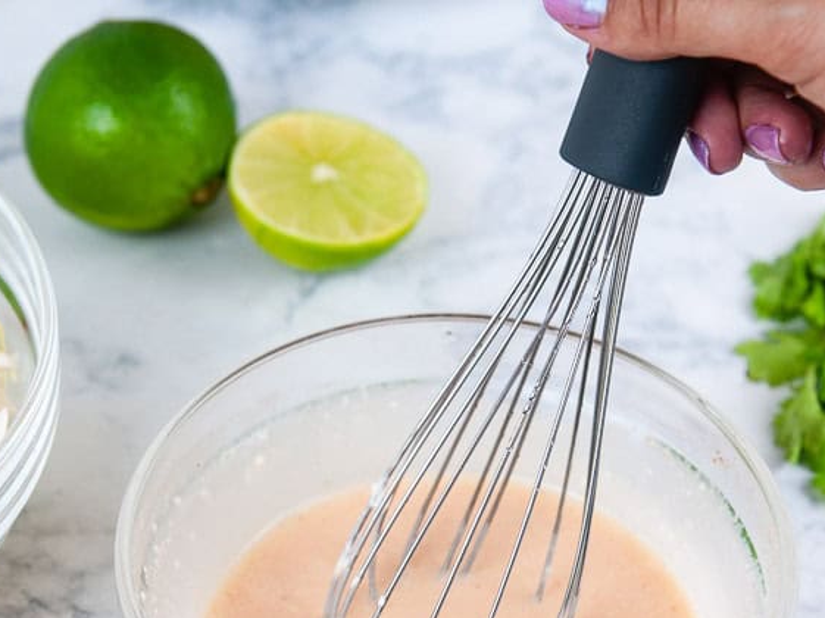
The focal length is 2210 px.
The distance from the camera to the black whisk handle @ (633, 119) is 0.43 metres.
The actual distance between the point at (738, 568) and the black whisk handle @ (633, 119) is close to 0.12 metres.
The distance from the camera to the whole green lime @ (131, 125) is 0.58 metres.
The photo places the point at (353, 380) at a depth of 0.54 metres.
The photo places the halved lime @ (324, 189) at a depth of 0.61 metres.
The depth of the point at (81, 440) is 0.56 metres.
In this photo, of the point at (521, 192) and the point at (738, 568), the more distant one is the point at (521, 192).
